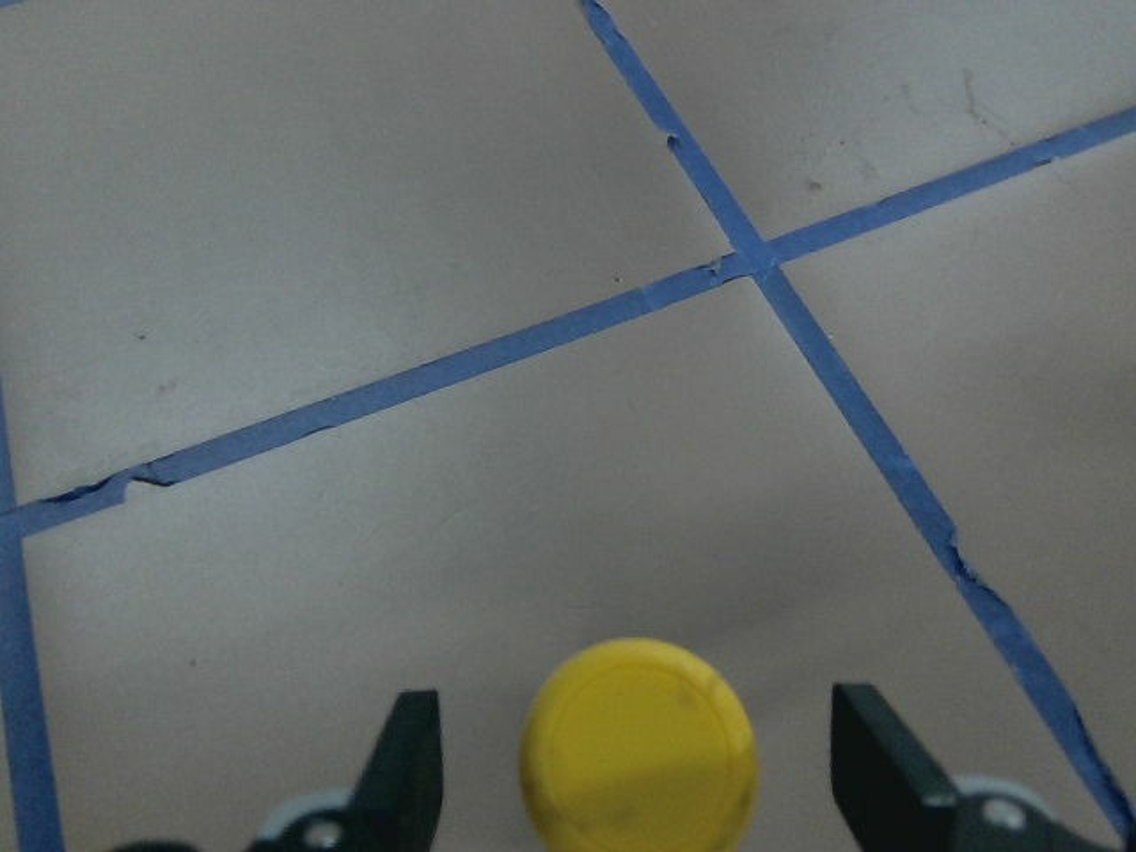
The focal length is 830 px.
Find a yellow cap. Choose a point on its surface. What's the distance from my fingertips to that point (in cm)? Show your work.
Where the fingertips would meet: at (632, 723), depth ≈ 16.0 cm
Yellow cap: at (636, 749), depth ≈ 13.2 cm
Ahead = object depth - fingertip depth = 13.2 - 16.0 = -2.8 cm
Right of the fingertips ≈ -0.1 cm
Down from the fingertips ≈ -0.6 cm
Straight-line distance = sqrt(ahead^2 + right^2 + down^2) = sqrt((-2.8)^2 + (-0.1)^2 + (-0.6)^2) = 2.9 cm
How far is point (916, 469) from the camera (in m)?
0.24
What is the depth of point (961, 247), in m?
0.27
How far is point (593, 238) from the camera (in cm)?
27.7
